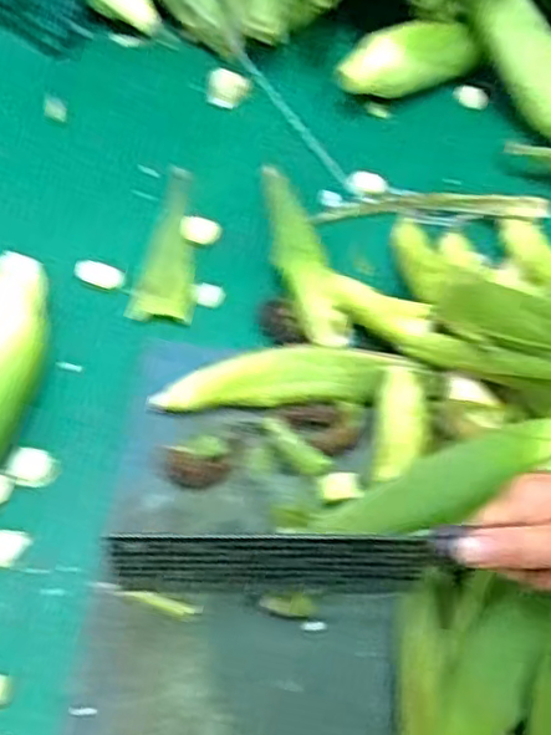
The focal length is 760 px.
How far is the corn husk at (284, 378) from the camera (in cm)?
58.7
